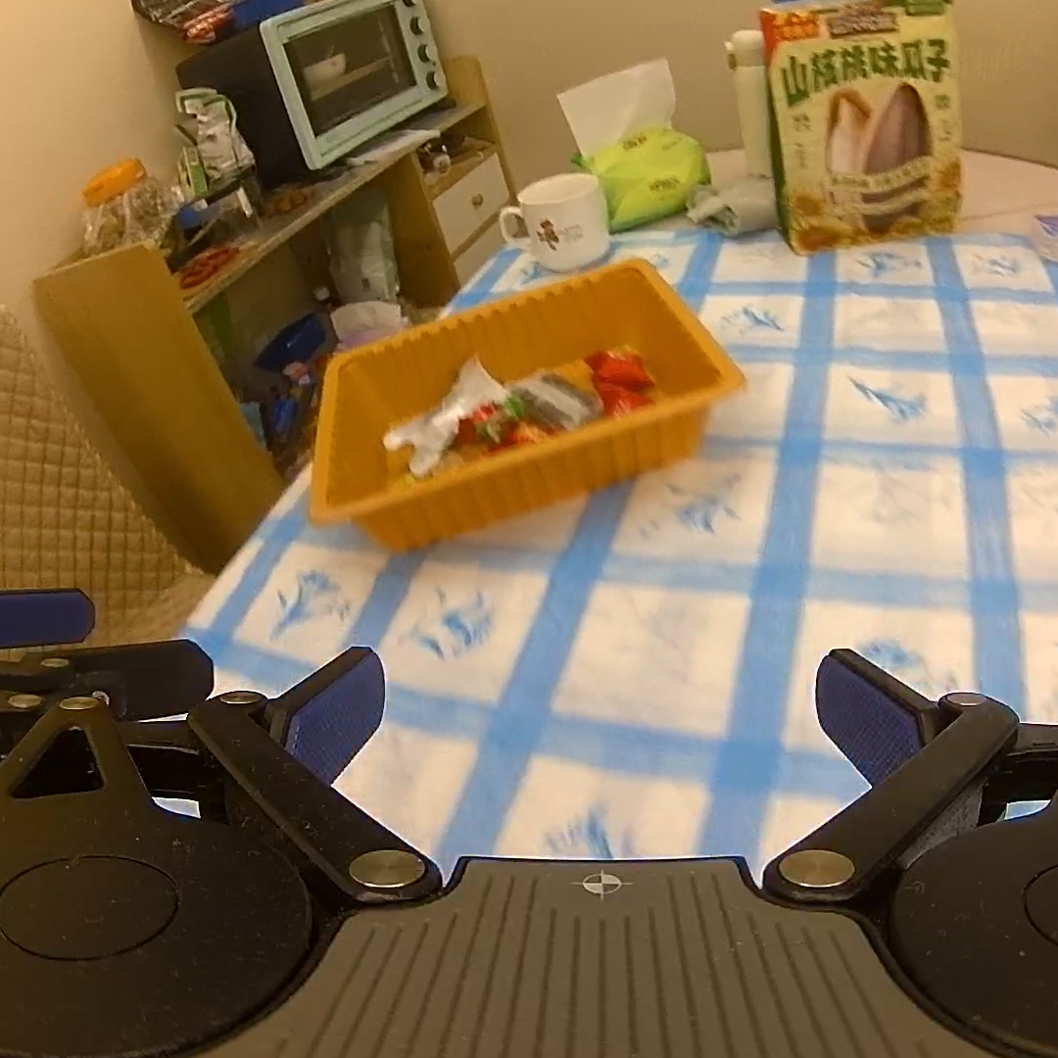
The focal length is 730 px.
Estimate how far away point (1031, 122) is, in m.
1.06
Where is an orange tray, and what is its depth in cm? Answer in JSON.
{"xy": [503, 482], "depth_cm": 44.4}
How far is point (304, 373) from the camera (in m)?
1.20
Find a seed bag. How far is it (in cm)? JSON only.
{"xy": [866, 123], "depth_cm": 58.2}
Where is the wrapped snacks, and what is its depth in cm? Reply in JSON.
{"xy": [522, 408], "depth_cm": 53.2}
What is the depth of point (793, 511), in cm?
43.0
